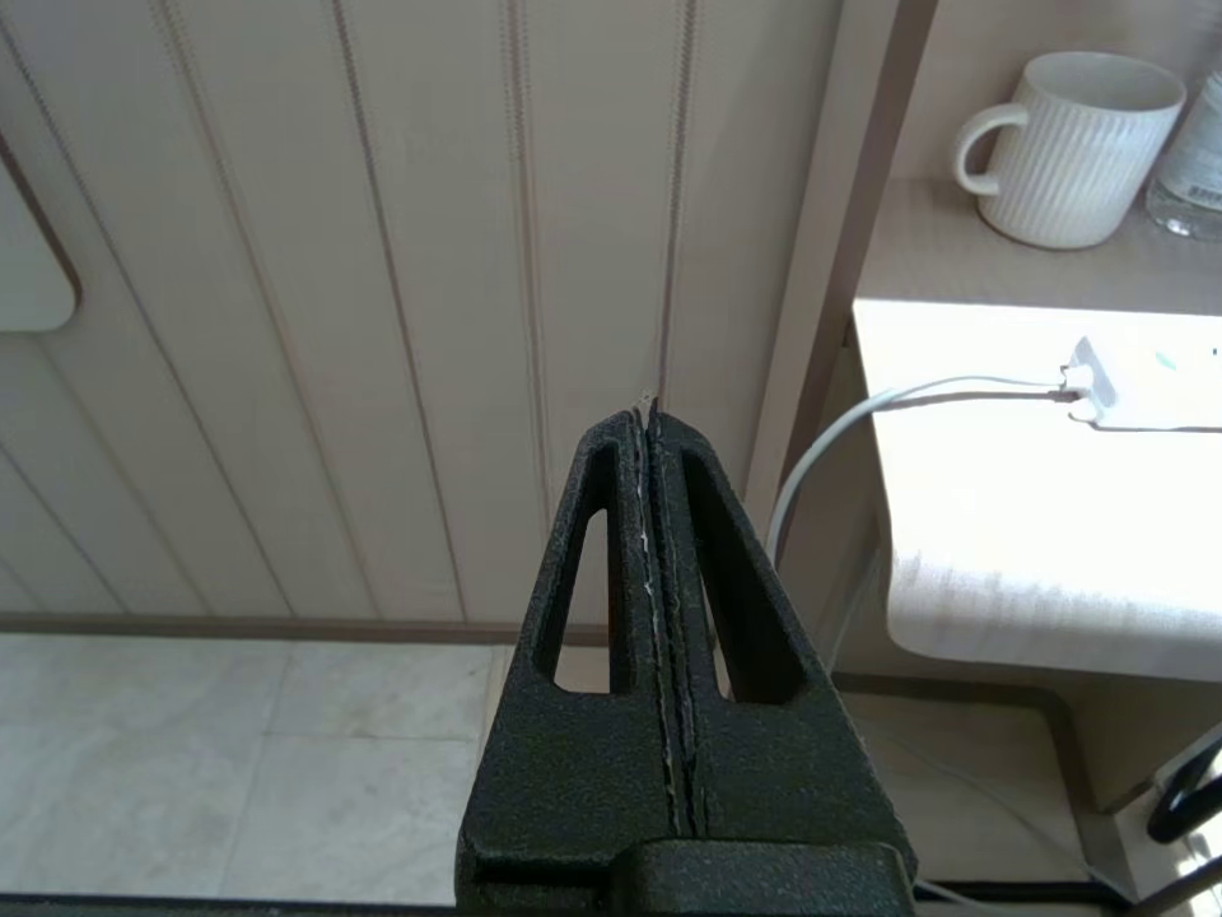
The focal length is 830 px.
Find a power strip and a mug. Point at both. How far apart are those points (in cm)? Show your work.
Power strip: at (1198, 383), depth ≈ 40.4 cm
Mug: at (1091, 116), depth ≈ 45.6 cm
Offset in the image plane ≈ 15.7 cm
Depth offset = 45.6 - 40.4 = 5.2 cm
Distance = √(offset in the image plane² + depth offset²) = √(15.7² + 5.2²) = 16.5 cm
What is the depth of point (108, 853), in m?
0.96
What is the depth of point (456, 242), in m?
0.67
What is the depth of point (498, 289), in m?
0.70
